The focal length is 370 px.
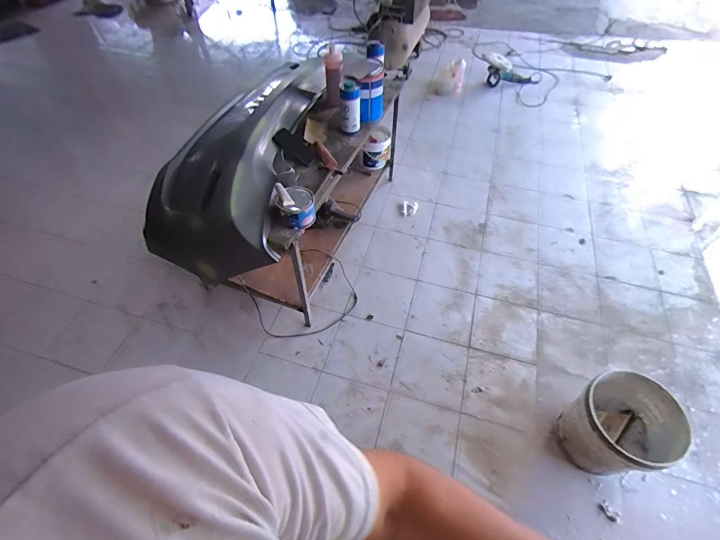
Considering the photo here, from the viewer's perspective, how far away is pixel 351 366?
1.607 metres

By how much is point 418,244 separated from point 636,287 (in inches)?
43.27

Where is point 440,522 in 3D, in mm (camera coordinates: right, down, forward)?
(76, 239, 346)

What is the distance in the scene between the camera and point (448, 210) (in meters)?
2.199

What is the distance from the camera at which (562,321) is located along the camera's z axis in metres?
1.753

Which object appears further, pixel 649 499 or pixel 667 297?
pixel 667 297

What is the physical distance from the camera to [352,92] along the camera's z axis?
4.847 feet

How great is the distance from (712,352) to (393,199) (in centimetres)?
169.1

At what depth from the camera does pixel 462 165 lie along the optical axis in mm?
2424

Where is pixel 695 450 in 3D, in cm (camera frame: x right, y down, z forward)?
(128.1, 68.9, 140.0)

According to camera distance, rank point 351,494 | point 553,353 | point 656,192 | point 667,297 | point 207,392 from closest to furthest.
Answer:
1. point 207,392
2. point 351,494
3. point 553,353
4. point 667,297
5. point 656,192

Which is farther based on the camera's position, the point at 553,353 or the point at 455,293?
the point at 455,293

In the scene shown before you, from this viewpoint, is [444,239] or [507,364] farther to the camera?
[444,239]

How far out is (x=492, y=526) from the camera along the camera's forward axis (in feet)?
1.144

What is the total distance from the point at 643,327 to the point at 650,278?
32.2 cm

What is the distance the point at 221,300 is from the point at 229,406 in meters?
1.767

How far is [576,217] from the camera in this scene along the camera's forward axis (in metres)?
2.137

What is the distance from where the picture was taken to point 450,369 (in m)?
1.605

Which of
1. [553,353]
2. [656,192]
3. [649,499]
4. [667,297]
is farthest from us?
[656,192]

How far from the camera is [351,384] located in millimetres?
1557

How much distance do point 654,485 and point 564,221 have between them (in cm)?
133.8

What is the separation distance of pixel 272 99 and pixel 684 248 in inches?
88.71

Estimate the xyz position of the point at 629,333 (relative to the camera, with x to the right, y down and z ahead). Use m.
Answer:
(1.245, 0.291, 1.691)
